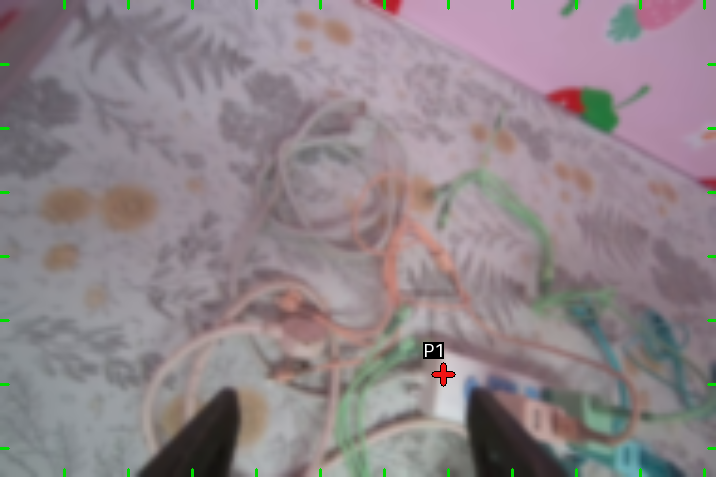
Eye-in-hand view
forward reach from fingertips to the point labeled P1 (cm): 12
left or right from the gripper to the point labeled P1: right
